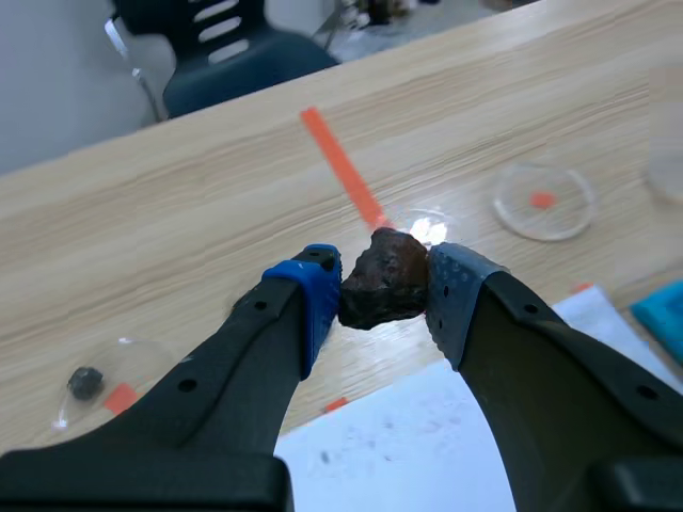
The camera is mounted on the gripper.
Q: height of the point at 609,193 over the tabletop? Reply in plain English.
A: It's 0 mm up.
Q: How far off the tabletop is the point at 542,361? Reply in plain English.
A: Its height is 221 mm.
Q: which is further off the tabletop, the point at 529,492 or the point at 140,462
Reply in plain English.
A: The point at 140,462 is higher.
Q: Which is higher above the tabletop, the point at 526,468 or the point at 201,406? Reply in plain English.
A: It's the point at 201,406.
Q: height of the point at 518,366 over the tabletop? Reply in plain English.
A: It's 213 mm up.
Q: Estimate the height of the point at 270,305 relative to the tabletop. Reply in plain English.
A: It's 219 mm up.
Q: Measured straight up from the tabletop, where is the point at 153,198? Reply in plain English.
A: Its height is 0 mm.
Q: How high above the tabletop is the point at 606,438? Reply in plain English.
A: It's 230 mm up.
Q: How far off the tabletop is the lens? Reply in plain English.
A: It's 309 mm up.
